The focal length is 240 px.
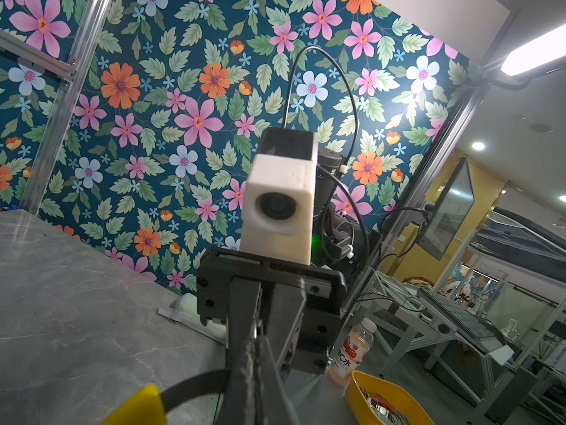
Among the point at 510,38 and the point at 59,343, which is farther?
the point at 510,38

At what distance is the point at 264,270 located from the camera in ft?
0.56

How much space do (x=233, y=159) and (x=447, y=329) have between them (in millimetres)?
739

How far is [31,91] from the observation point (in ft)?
1.78

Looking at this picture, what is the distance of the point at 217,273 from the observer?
0.525 feet

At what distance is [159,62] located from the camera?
2.114 ft

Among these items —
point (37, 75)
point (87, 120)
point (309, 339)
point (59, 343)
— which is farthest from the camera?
point (87, 120)

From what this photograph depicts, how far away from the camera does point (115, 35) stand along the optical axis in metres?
0.63

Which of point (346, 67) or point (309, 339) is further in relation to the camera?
point (346, 67)

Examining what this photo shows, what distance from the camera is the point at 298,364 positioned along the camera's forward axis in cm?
17.1

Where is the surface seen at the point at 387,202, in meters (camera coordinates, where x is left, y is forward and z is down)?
(-0.305, 0.747, -0.026)

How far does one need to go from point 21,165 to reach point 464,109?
123.0 cm

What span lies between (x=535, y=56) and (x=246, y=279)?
0.74 meters

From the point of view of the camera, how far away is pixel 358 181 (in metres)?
0.73

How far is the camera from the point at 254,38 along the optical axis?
0.65m

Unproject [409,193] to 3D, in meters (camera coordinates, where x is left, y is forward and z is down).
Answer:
(-0.357, 0.730, -0.049)

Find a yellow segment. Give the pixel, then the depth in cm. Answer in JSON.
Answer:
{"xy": [136, 408], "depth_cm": 8.4}

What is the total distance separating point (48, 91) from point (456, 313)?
115.3cm
